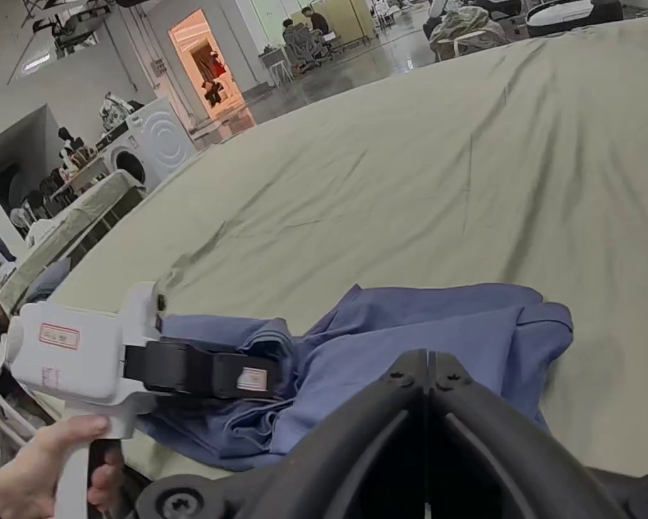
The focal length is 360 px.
Quick sanity check: pixel (124, 257) more than 2 meters out from the camera? (yes/no)
No.
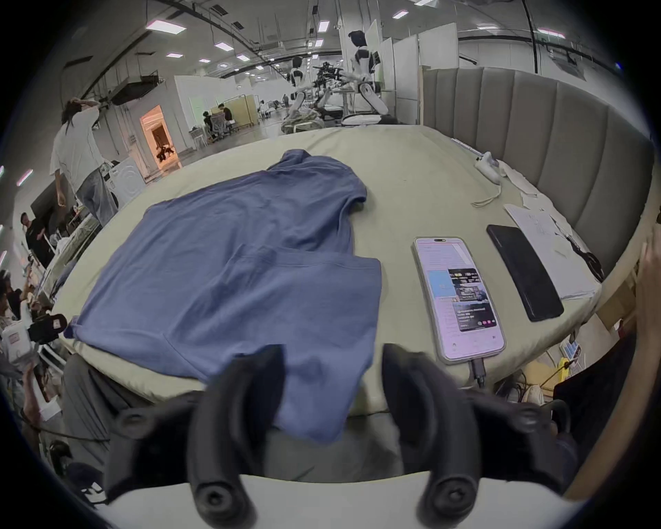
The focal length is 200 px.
Quick sanity check: pixel (461, 362) more than 0.2 meters out from the camera? (yes/no)
No.
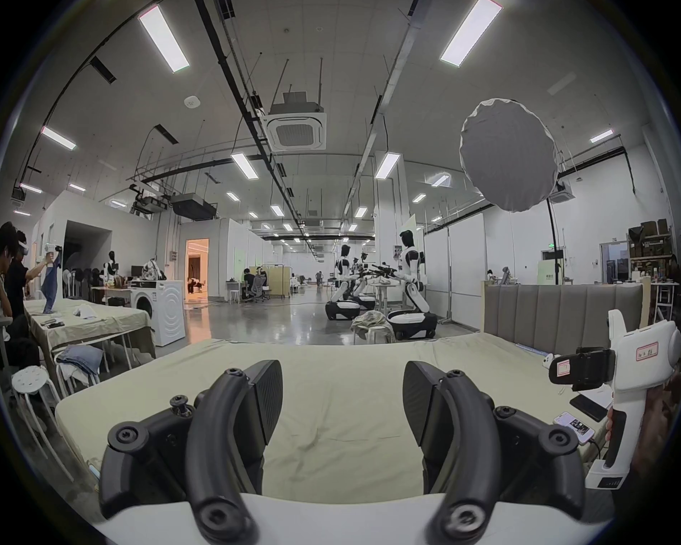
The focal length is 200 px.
Quick sanity check: pixel (467, 270) more than 3.9 meters out from the camera? (yes/no)
No.
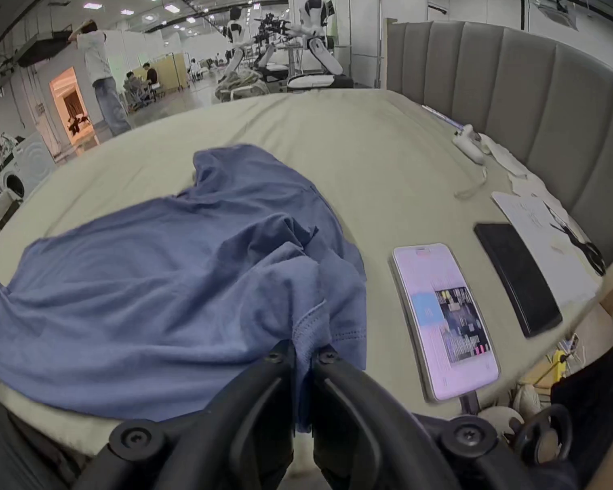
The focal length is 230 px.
Quick sanity check: pixel (164, 296) more than 0.3 meters out from the camera? (yes/no)
No.
